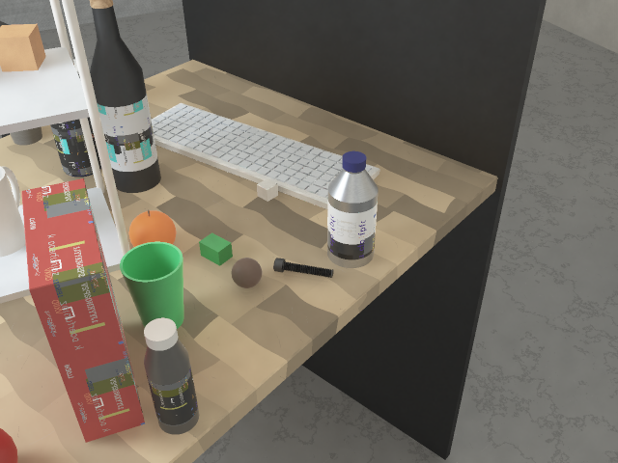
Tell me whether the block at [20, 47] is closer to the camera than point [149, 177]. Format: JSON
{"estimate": true}
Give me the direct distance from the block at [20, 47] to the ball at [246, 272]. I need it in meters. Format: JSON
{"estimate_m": 0.394}
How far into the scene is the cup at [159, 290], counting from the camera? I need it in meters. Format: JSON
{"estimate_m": 0.736}
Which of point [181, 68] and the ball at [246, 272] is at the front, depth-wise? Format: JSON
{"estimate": "ball at [246, 272]"}
